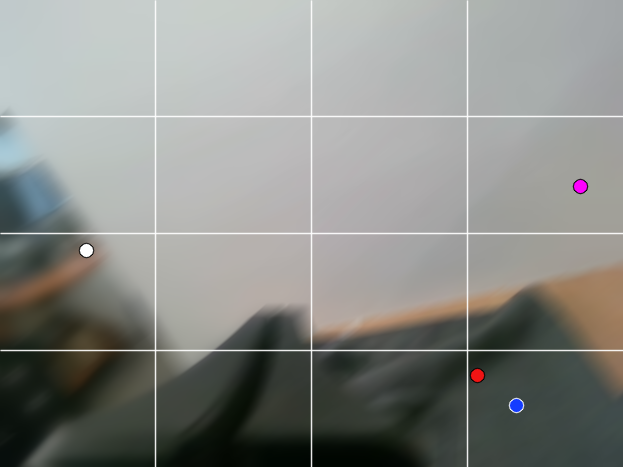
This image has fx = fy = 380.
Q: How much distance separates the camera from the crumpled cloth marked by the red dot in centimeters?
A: Roughly 37.7 cm from the viewpoint.
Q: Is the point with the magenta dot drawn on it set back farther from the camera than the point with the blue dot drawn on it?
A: Yep
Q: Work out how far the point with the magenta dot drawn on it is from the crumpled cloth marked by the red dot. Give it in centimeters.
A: The distance is about 28.3 cm.
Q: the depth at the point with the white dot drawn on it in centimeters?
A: About 215.0 cm from the camera.
